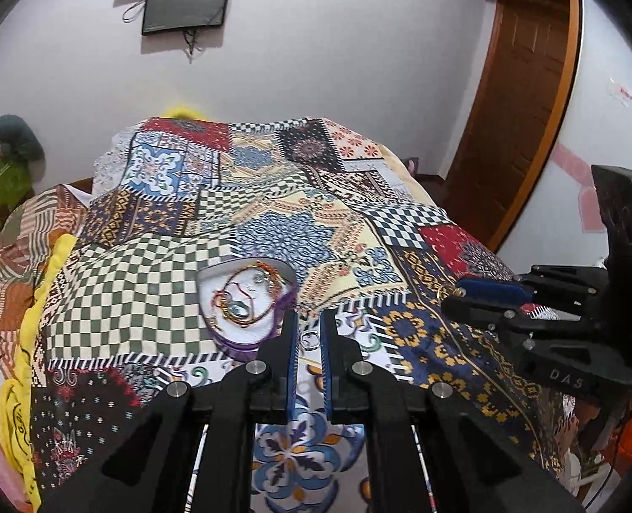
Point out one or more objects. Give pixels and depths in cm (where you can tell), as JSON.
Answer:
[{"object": "dark screen", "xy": [183, 5]}, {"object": "small silver ring", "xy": [309, 339]}, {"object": "purple heart-shaped tin", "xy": [247, 305], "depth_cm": 22.7}, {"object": "patchwork bedspread", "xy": [267, 217], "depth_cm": 35.0}]

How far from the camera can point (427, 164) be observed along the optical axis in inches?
78.42

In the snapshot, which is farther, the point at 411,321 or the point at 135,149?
the point at 135,149

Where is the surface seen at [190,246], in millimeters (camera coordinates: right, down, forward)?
(-157, -12, 297)

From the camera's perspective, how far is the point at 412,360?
191mm

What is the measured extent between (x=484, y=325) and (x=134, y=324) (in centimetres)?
28.8

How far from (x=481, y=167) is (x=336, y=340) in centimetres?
215.0

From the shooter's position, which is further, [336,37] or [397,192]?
[336,37]

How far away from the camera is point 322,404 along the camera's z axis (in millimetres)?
159

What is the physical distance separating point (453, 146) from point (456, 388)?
227.8cm

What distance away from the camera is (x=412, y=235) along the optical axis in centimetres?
34.8

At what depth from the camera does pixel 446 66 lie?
1331 millimetres

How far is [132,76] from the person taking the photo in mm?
778

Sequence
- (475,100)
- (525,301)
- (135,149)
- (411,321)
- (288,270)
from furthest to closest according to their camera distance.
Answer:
(475,100), (135,149), (288,270), (411,321), (525,301)

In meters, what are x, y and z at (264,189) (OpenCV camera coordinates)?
(-0.093, -0.122, 0.455)

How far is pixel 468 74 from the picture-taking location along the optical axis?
1.42m

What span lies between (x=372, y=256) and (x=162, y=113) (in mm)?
1329

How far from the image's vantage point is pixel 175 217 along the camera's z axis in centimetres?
36.7
